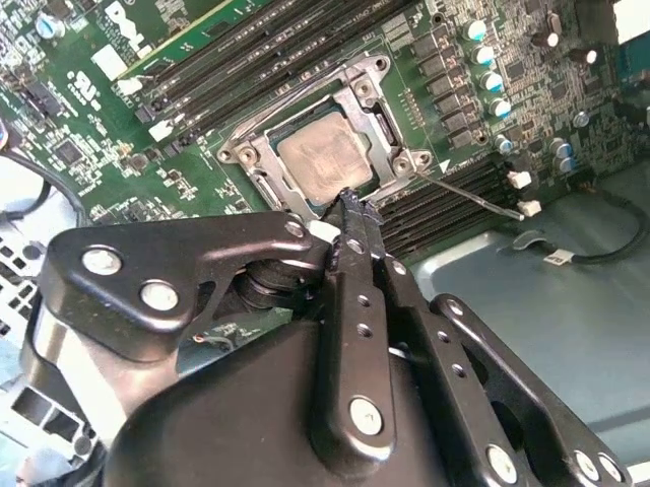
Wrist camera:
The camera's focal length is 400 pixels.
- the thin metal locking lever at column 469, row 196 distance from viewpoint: 9.1in.
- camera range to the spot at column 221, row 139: 8.5in.
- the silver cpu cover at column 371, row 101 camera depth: 8.1in.
